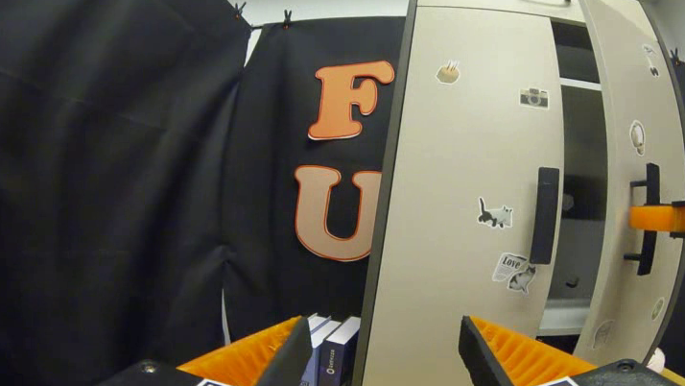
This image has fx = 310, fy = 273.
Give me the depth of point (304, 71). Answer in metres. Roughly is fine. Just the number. 1.03
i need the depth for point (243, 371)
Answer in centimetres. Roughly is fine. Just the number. 10
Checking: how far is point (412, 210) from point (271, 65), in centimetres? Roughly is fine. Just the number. 92
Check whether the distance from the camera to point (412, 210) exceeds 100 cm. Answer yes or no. No
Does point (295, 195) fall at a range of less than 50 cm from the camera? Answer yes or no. No
